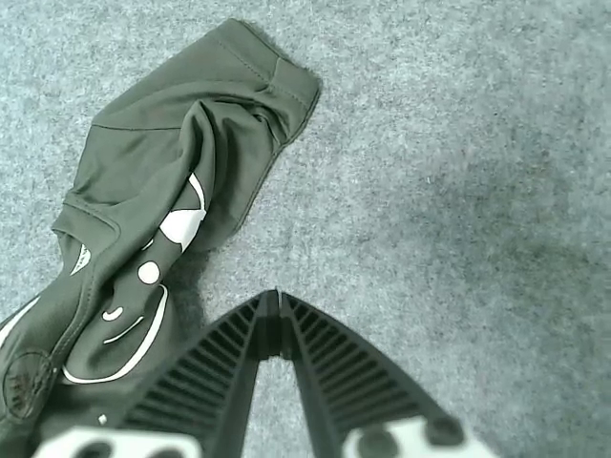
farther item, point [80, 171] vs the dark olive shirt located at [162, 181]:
point [80, 171]
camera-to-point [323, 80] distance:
25.6 centimeters
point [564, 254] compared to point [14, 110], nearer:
point [564, 254]
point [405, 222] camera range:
24.1 centimeters
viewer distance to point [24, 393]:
19.4 centimeters
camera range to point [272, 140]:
24.5 centimeters
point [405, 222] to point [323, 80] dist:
9.7 centimeters
